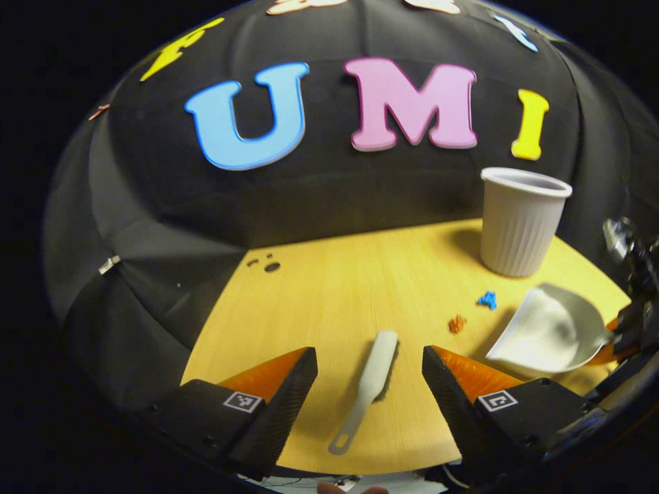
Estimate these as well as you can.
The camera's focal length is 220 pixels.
Prompt: i need the depth for the surface at 509,267
Response: 38.3 cm

Prompt: Which is more close to camera, the surface at 450,125 or the surface at 432,152?
Response: the surface at 450,125

Prompt: From the camera's point of view, is the surface at 338,86 more than 70 cm away?
Response: no

Prompt: Give me the depth of the surface at 465,337.
Response: 31.1 cm

